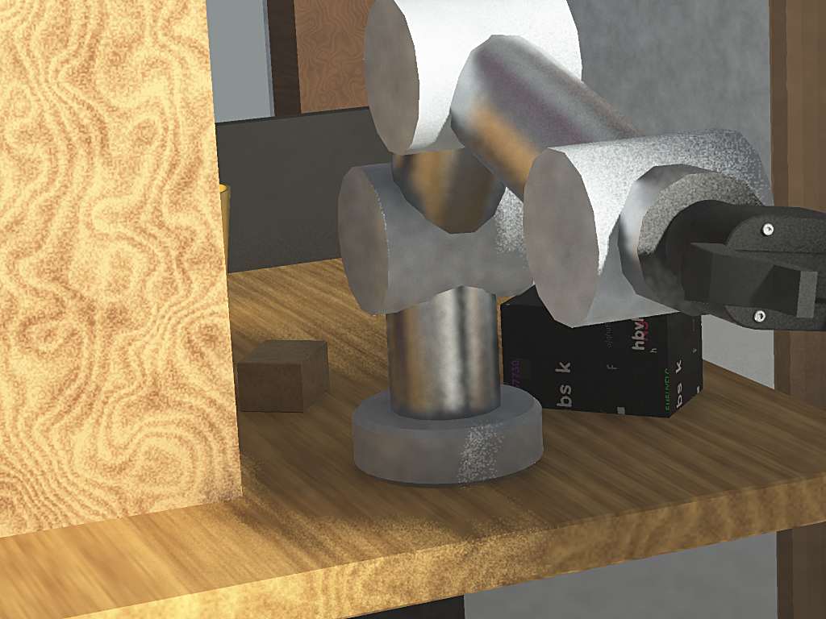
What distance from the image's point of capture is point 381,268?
121.1 cm

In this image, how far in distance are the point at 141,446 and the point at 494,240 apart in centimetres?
23.2

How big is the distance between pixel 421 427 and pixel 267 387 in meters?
0.199

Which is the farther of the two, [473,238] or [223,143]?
[223,143]

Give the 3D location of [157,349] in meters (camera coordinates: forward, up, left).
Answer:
(1.201, -0.022, 0.143)

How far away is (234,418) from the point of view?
4.019 feet

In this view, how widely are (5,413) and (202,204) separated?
0.522 feet

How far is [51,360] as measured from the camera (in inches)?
46.47

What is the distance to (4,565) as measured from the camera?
114.5 centimetres

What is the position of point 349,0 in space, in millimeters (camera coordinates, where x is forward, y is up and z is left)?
(2781, 403, 82)

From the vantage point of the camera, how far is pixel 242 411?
1.413 meters

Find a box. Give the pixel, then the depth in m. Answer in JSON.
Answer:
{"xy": [283, 375], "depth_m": 1.399}

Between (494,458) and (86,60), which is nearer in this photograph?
(86,60)

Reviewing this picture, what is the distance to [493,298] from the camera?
49.20 inches

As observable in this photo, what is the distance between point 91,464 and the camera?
47.26 inches

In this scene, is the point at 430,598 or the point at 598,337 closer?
the point at 430,598

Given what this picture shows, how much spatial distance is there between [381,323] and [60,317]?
0.486 metres

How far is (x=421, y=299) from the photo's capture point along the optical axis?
48.27 inches
